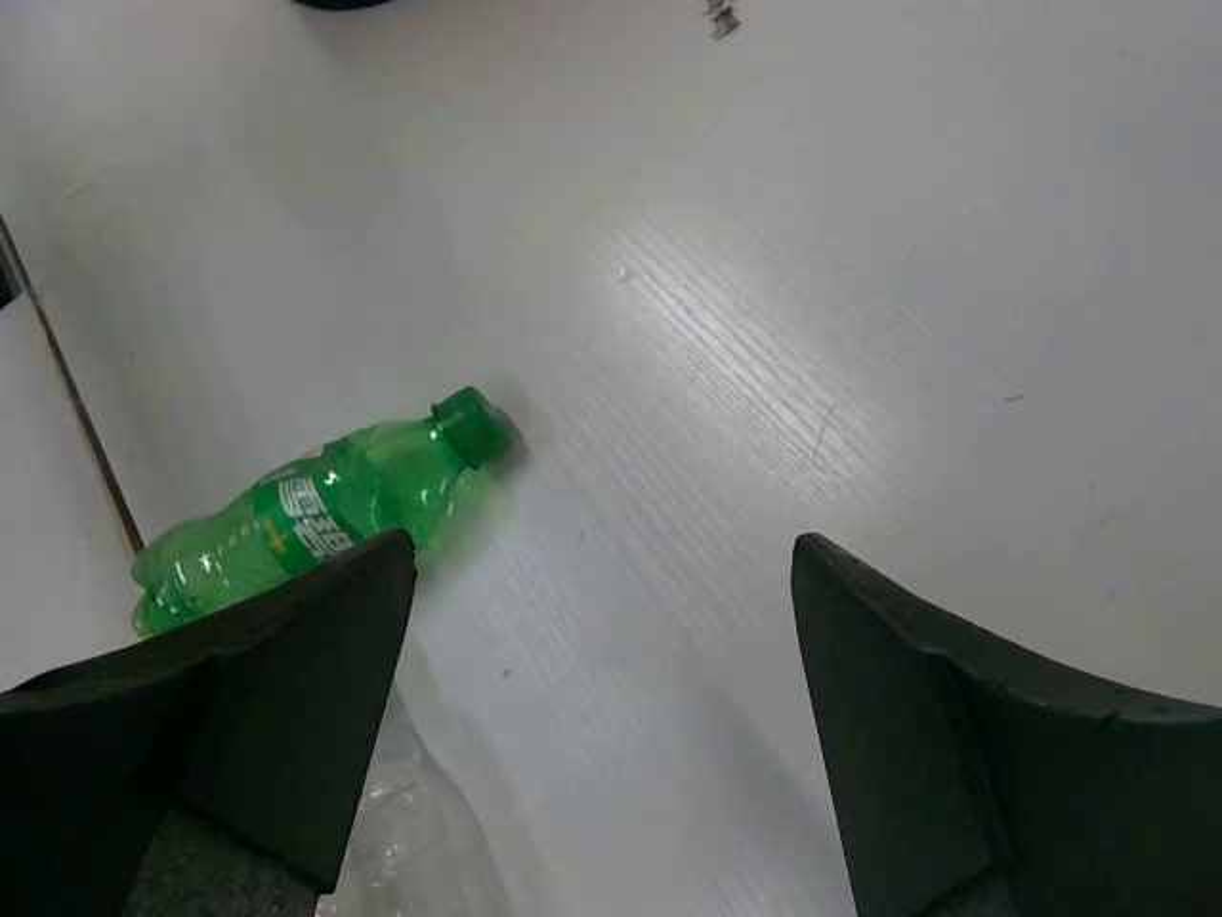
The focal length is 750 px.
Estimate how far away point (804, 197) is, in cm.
28.6
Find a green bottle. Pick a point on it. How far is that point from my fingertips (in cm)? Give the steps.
Where the fingertips would meet: pixel (598, 549), depth ~ 14.9 cm
Green bottle: pixel (388, 476), depth ~ 28.9 cm
Ahead = object depth - fingertip depth = 28.9 - 14.9 = 14.0 cm
Right of the fingertips ~ -8.7 cm
Down from the fingertips ~ -1.0 cm
Distance = sqrt(ahead**2 + right**2 + down**2) = sqrt(14.0**2 + (-8.7)**2 + (-1.0)**2) = 16.5 cm
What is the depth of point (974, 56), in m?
0.27
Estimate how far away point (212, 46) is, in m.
0.45
